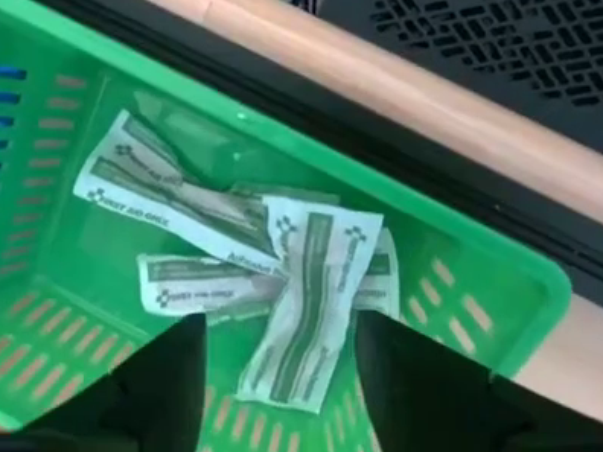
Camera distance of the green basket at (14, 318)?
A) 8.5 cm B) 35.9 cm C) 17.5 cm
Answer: C
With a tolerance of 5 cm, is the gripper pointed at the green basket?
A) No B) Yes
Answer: A
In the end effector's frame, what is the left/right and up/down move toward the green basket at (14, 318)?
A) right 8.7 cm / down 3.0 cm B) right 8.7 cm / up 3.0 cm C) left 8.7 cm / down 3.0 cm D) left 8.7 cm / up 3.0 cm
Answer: C
